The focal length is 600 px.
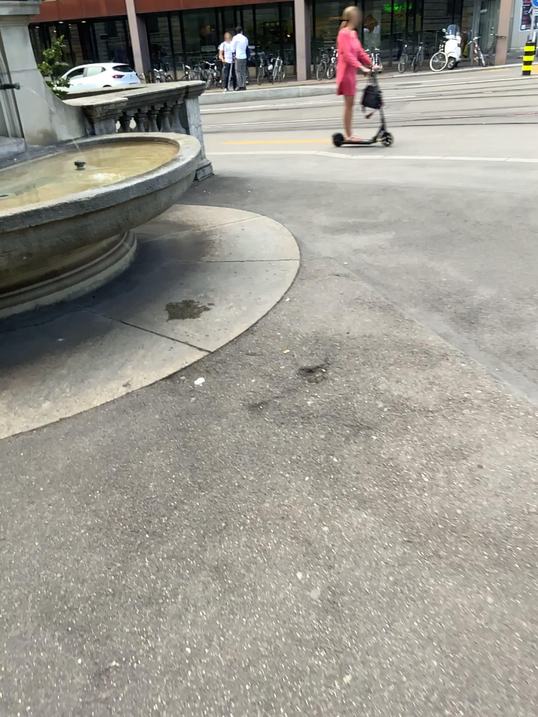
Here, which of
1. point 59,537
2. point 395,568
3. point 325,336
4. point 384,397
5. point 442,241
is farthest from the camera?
point 442,241

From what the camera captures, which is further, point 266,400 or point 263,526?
point 266,400

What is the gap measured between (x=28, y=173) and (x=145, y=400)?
2.62 m

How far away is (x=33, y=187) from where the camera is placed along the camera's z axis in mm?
4102

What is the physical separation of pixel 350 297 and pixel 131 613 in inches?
98.4

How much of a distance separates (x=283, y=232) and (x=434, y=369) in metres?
2.38

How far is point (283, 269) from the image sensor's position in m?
4.32

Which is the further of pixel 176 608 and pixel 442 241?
pixel 442 241

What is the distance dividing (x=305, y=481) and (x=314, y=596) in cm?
53

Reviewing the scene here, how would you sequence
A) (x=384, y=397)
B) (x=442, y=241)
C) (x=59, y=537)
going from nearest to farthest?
1. (x=59, y=537)
2. (x=384, y=397)
3. (x=442, y=241)

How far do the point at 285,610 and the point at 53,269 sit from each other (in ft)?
9.29

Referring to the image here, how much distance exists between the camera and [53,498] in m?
2.26

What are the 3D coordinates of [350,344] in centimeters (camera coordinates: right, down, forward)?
(45, -3, 325)

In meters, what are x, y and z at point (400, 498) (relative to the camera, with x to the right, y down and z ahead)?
(0.48, 0.53, 2.15)

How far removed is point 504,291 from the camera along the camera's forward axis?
3.69m

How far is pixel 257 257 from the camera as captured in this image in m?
4.53

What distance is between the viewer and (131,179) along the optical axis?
366 centimetres

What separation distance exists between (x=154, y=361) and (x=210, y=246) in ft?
6.00

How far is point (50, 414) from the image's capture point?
9.09 feet

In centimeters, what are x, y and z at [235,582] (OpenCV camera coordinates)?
(-10, 72, 187)

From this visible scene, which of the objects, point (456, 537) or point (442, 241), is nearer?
point (456, 537)

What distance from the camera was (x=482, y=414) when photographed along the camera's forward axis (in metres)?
2.57

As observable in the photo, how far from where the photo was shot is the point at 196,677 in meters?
1.59
